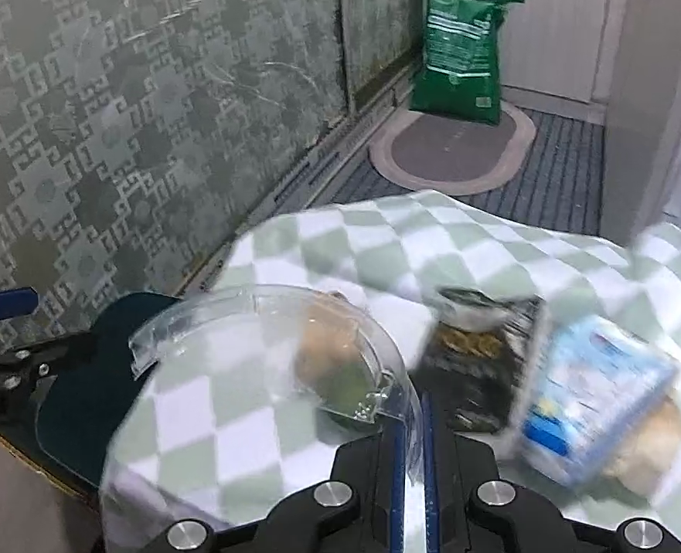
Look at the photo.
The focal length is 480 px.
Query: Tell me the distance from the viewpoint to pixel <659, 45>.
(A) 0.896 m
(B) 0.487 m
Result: B
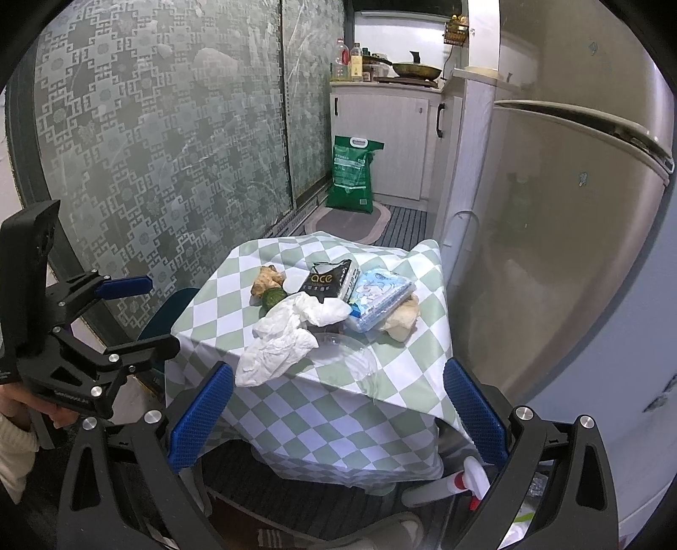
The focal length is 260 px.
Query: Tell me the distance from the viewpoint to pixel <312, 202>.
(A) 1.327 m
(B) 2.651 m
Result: A
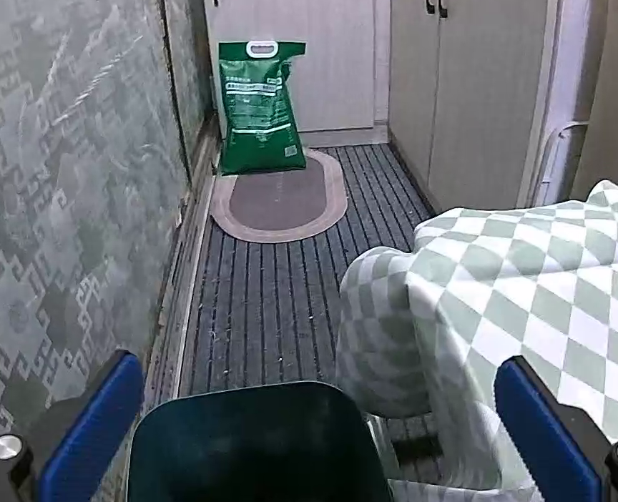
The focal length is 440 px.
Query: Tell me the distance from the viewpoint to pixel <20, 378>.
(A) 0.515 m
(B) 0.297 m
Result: B
